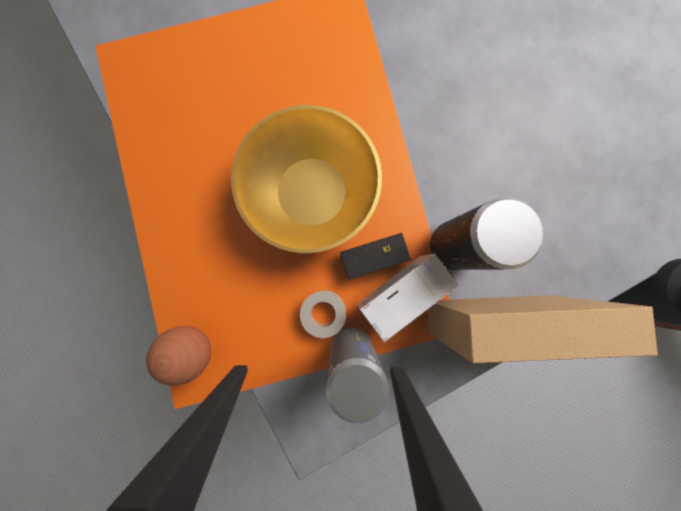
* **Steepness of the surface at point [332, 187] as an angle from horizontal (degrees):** 0
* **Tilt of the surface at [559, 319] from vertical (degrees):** 90
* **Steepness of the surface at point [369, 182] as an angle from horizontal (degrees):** 61
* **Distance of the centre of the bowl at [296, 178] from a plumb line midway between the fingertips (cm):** 15.7
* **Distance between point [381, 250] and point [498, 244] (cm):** 13.1
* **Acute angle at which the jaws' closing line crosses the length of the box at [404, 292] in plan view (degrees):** 37
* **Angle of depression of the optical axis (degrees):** 87
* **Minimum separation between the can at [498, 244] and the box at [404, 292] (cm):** 1.2
